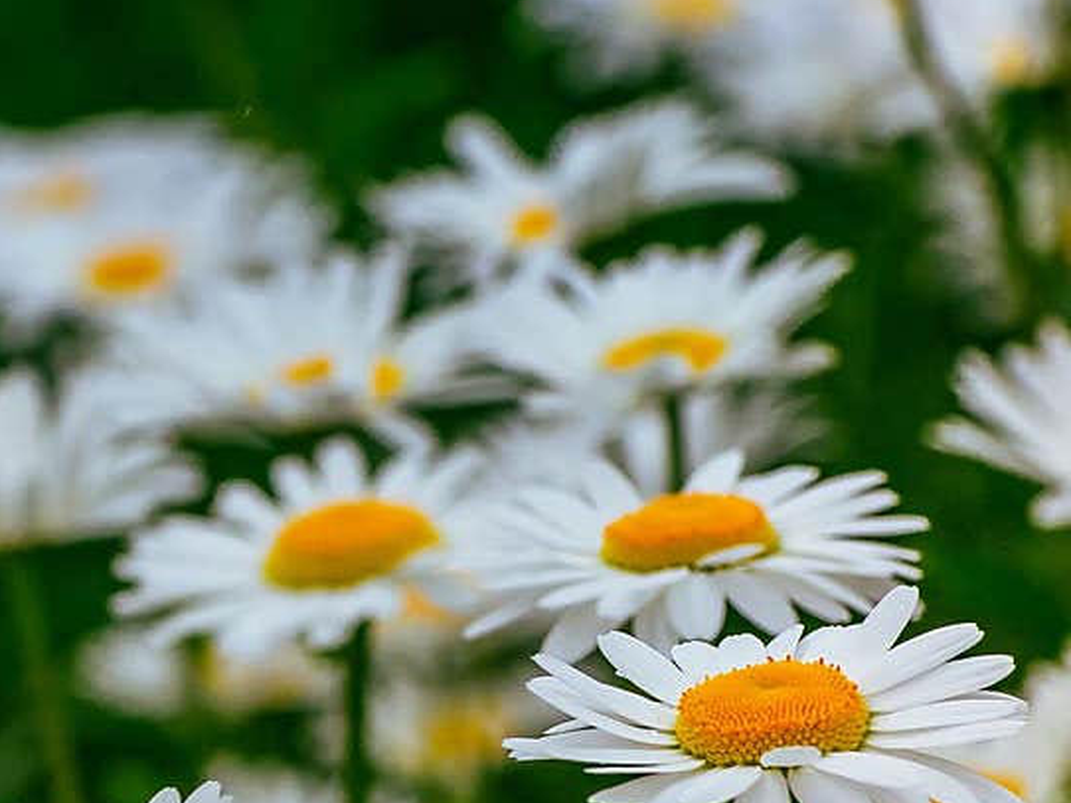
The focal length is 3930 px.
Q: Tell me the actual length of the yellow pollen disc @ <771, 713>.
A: Around 0.019 m long.
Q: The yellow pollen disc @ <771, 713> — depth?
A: Depth: 0.381 m.
